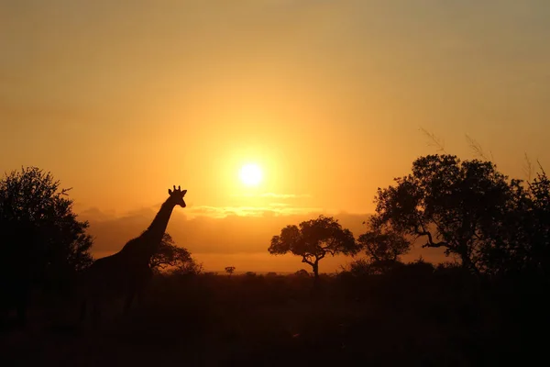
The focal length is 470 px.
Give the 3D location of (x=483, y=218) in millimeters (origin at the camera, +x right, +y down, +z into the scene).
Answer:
(11792, 1996, 26609)

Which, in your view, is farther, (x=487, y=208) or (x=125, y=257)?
(x=487, y=208)

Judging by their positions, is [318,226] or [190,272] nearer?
[190,272]

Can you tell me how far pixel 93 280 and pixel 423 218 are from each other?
1991cm

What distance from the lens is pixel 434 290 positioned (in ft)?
101

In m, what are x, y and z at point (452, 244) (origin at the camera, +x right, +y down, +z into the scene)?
(10.51, 3.61, 27.89)

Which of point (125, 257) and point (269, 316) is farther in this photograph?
point (269, 316)

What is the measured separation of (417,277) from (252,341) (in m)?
18.6

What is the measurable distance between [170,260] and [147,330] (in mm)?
41841

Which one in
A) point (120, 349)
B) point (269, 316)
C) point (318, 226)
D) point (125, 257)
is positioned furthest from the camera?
point (318, 226)

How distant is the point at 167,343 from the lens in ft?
59.7

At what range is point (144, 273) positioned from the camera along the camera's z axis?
21.6 metres

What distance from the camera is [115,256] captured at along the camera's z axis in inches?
847

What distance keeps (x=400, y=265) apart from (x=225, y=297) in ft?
46.6

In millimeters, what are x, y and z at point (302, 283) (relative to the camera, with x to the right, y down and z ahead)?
(3750, 13791, 65250)

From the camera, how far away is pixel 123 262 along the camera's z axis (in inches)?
839

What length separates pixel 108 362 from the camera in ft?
51.9

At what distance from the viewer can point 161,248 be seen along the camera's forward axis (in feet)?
190

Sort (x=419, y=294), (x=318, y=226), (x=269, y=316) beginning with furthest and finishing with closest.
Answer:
(x=318, y=226) > (x=419, y=294) > (x=269, y=316)

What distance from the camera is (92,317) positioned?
829 inches

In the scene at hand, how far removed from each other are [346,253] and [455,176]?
34.7 metres

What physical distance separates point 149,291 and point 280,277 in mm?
48470

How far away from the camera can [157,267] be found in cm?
5678
